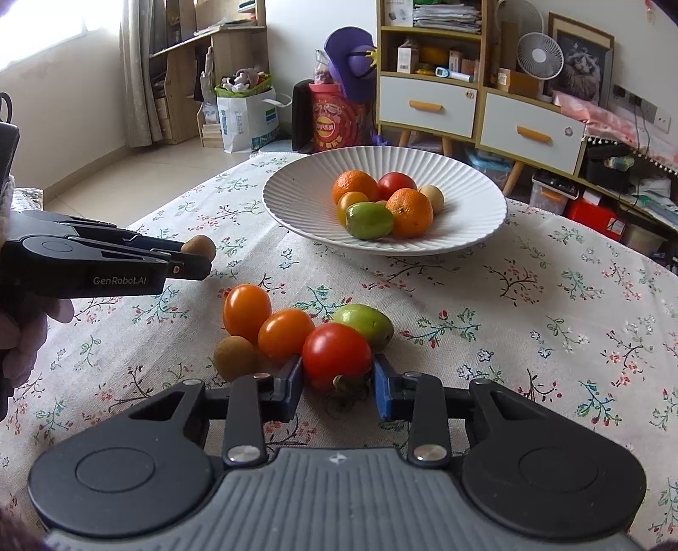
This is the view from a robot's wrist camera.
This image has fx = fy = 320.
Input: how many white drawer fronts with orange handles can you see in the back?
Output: Two
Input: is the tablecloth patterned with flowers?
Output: Yes, it has a small floral print.
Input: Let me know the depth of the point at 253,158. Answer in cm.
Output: About 44.3 centimeters
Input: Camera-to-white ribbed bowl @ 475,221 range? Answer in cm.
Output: About 22.5 centimeters
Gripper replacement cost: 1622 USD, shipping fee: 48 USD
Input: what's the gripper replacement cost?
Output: 1622 USD
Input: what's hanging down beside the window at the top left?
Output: It's a grey curtain.
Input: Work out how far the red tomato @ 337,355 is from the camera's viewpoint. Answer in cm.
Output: About 12.7 centimeters
